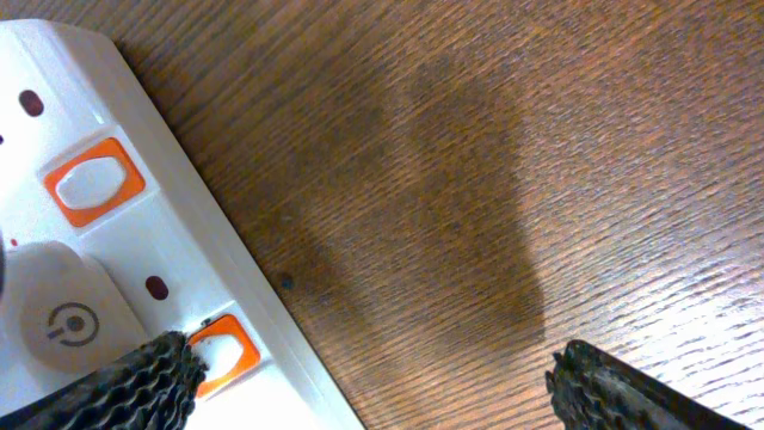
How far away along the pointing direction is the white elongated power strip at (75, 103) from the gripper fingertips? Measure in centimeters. 3
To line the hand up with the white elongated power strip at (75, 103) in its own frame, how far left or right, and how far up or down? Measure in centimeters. left: 8 and up: 6
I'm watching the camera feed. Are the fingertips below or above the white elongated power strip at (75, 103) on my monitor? below
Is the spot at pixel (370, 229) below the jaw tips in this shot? no
